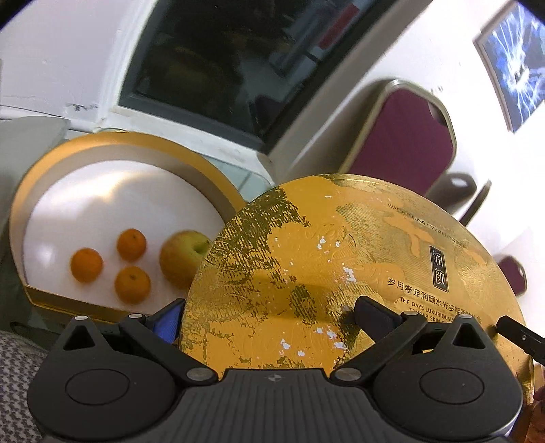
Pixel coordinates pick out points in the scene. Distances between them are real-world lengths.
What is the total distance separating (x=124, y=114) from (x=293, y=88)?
458 millimetres

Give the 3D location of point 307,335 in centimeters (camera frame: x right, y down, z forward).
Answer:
(1.7, 5.2, 12.8)

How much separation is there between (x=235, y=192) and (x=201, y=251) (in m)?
0.154

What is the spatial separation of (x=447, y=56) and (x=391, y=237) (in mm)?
636

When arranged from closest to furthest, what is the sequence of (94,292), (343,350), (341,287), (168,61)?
(343,350), (341,287), (94,292), (168,61)

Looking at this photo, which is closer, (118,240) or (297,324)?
(297,324)

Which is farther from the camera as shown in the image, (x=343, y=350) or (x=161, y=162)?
(x=161, y=162)

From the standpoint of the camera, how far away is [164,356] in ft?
0.218

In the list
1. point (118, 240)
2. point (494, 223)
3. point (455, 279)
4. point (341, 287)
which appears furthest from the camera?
point (494, 223)

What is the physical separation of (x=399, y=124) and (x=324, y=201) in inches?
19.88

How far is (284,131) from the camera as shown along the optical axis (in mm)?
699

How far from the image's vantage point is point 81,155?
320mm

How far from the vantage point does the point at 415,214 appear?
0.216 m

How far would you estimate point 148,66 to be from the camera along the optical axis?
475 mm

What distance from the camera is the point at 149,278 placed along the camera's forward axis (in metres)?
0.288

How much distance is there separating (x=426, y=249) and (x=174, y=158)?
0.431m

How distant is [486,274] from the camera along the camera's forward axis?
202 millimetres

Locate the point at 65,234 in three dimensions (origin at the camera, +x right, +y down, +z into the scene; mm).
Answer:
(-295, -6, 267)

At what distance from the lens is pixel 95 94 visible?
0.390m

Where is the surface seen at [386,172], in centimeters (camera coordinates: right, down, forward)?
(29.5, -17.7, 61.9)

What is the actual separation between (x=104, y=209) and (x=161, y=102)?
40.3cm

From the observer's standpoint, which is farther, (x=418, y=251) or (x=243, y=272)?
(x=418, y=251)

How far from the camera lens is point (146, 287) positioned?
0.276 meters
